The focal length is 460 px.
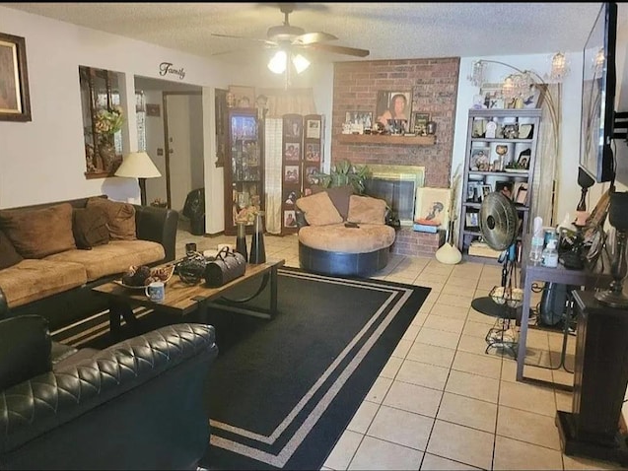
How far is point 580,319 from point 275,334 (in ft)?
6.08

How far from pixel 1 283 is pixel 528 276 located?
3.09 m

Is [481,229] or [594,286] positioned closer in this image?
[594,286]

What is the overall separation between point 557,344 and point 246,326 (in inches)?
85.6

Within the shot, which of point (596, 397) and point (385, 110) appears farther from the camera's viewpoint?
point (385, 110)

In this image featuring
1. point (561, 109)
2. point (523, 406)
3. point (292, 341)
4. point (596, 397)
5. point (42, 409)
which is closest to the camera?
point (42, 409)

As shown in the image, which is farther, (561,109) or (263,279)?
(561,109)

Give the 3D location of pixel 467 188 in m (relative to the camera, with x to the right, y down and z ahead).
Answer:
(1.76, -0.54, 5.28)

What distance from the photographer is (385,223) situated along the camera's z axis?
5138 mm

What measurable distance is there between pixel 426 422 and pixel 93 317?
2511mm

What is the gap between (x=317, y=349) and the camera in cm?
300

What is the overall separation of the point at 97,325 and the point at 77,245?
75cm

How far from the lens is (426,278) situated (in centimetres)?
458

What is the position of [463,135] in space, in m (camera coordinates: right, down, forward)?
(1.72, -1.15, 5.31)

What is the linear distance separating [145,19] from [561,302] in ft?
12.6

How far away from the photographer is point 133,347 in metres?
1.62

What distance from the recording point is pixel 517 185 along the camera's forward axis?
516 cm

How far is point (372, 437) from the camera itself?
2.14m

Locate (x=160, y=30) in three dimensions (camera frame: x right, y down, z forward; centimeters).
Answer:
(-134, -179, 402)

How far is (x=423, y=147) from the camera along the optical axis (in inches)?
216

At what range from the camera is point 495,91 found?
506 centimetres

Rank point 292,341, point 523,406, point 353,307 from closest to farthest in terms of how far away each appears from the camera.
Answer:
point 523,406 → point 292,341 → point 353,307

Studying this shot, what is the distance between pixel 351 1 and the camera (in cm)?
136
